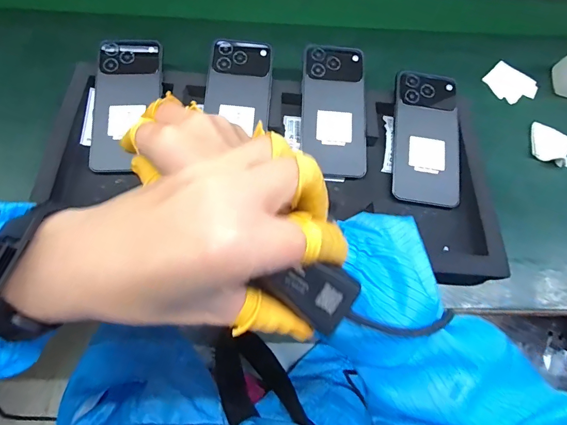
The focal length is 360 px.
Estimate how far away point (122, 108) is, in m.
0.418
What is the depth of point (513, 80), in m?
0.512
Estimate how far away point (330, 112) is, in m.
0.430
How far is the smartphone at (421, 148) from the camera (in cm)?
42.9
